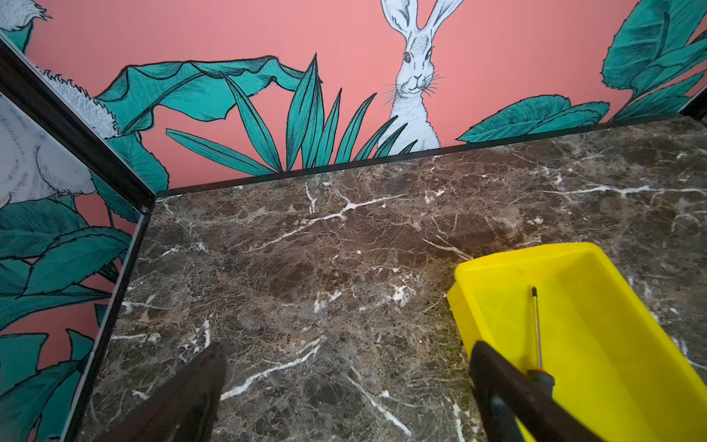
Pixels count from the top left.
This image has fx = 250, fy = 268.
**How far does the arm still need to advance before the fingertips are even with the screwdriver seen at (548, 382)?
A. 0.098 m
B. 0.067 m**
A

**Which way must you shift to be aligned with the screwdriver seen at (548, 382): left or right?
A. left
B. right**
B

